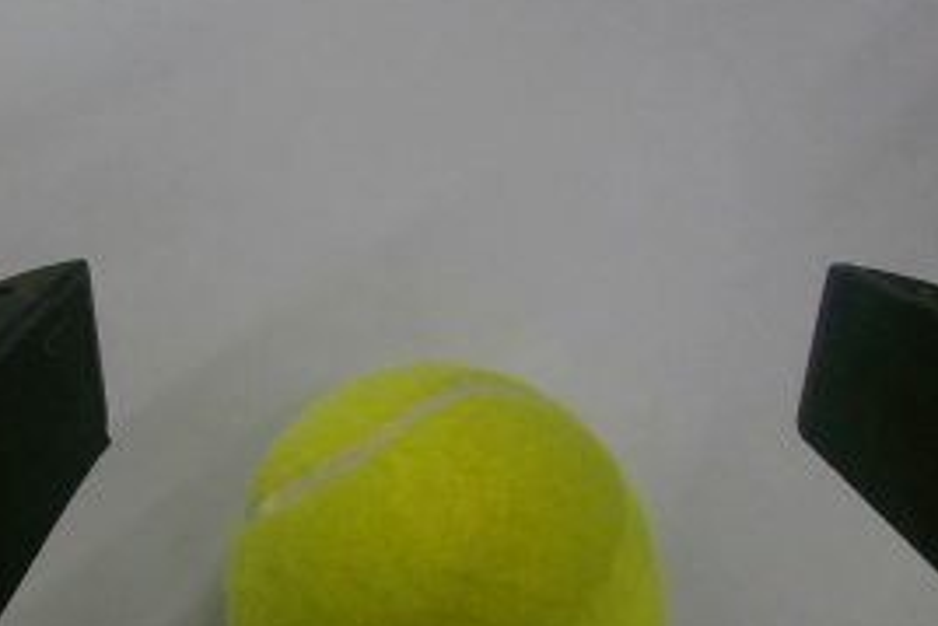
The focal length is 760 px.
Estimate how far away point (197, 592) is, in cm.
14.4
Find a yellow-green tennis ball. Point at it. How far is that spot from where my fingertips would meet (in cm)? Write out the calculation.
Where the fingertips would meet: at (439, 297), depth: about 11.2 cm
Yellow-green tennis ball: at (446, 571), depth: about 9.1 cm
Ahead = object depth - fingertip depth = 9.1 - 11.2 = -2.1 cm
Right of the fingertips: about -0.1 cm
Down from the fingertips: about 3.3 cm
Distance = sqrt(ahead^2 + right^2 + down^2) = sqrt((-2.1)^2 + (-0.1)^2 + 3.3^2) = 3.9 cm
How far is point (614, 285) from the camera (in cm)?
19.5
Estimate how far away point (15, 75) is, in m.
0.189
